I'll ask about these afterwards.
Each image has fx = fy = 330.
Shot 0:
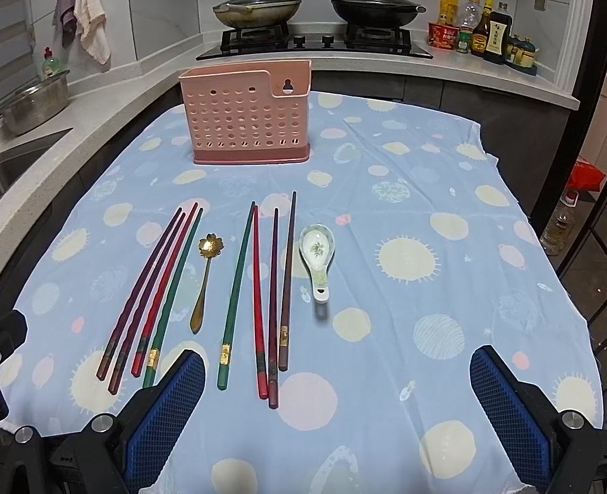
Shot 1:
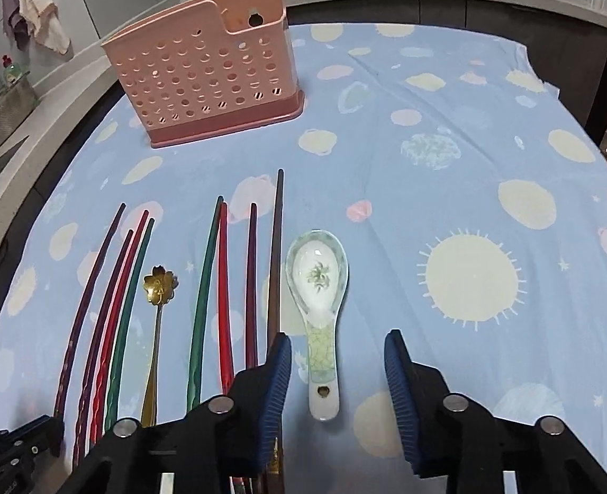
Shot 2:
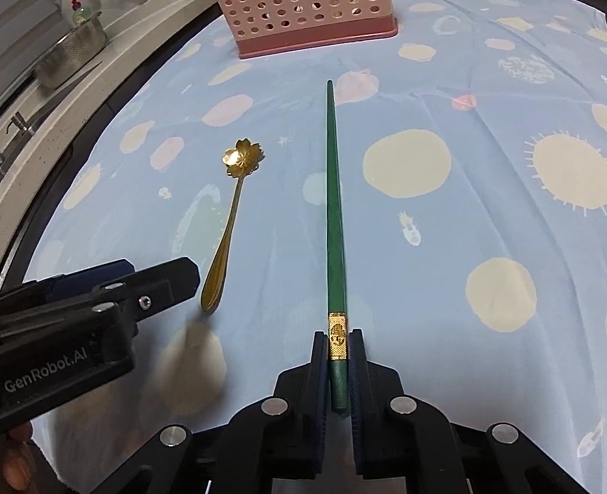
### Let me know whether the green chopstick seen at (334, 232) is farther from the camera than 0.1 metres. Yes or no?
Yes.

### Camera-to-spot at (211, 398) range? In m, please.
About 0.135 metres.

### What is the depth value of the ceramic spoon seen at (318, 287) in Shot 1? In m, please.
About 0.196 metres.

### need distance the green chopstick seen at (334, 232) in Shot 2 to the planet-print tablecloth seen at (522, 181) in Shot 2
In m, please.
About 0.107 metres.

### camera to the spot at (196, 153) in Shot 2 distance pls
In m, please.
About 0.245 metres.

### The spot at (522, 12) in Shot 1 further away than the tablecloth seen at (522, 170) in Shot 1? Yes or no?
Yes.

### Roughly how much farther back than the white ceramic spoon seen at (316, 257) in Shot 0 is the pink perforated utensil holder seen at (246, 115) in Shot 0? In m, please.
About 0.096 metres.

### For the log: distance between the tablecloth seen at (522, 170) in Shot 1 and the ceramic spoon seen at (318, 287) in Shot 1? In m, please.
About 0.194 metres.

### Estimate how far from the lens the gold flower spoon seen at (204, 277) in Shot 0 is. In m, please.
About 0.325 metres.

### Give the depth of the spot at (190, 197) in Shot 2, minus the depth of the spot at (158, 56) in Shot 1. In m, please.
-0.037 metres.

